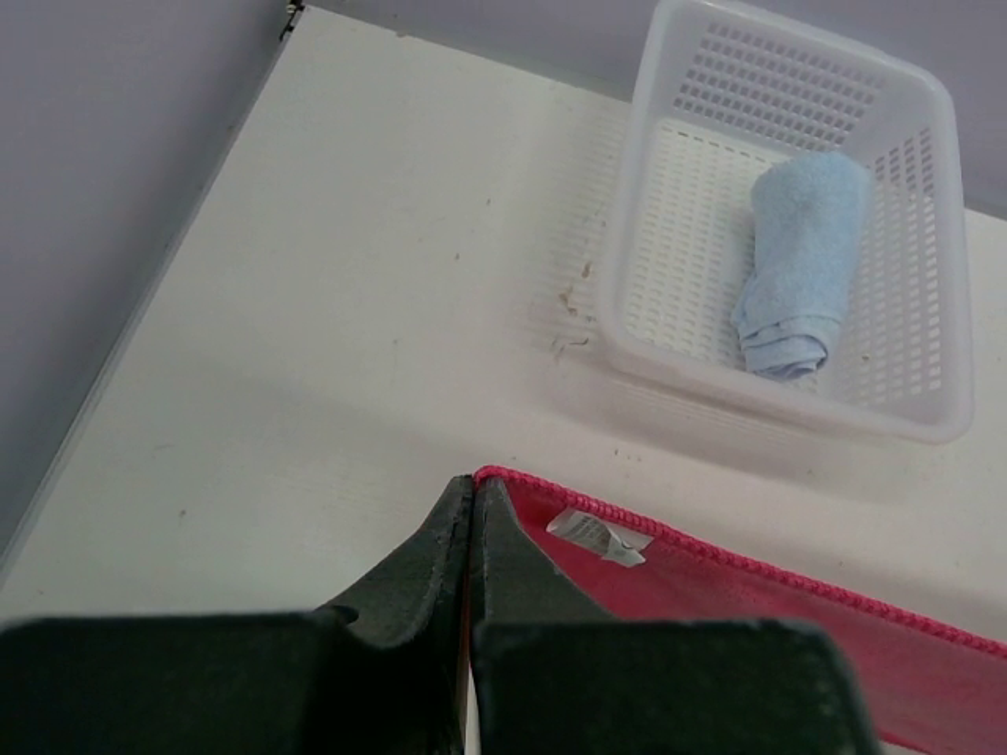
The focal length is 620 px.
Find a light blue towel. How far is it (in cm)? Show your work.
Pixel: (809, 200)
Edges: (756, 258), (853, 274)
Apparent size = √((853 - 756)² + (274 - 258)²) = 98 px
Actual size ≈ 7.7 cm
Depth = focal length × actual size / apparent size = 620 × 7.7 / 98 = 48.7 cm
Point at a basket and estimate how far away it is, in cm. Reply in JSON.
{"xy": [746, 87], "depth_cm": 55.0}
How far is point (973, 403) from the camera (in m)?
0.401
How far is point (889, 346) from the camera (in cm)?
46.5
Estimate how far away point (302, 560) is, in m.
0.394
